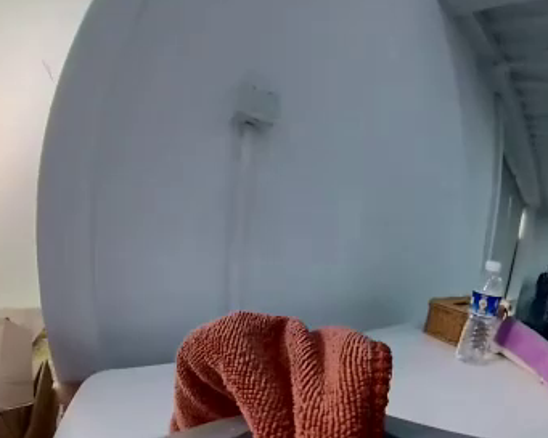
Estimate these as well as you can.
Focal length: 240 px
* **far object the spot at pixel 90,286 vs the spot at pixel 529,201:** The spot at pixel 529,201.
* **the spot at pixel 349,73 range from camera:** 656 mm.
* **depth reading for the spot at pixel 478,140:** 1200 mm.
